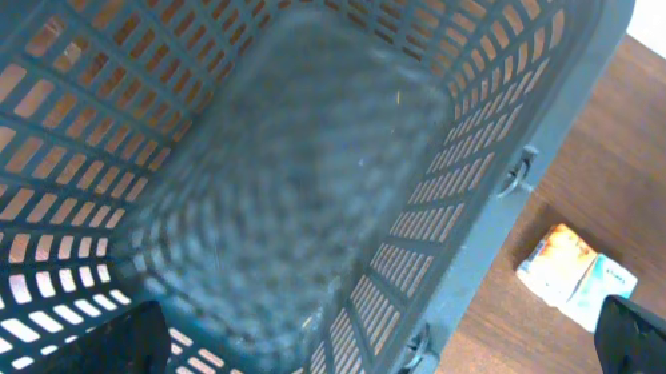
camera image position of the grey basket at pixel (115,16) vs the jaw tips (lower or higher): Higher.
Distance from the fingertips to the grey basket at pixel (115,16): 30.2 cm.
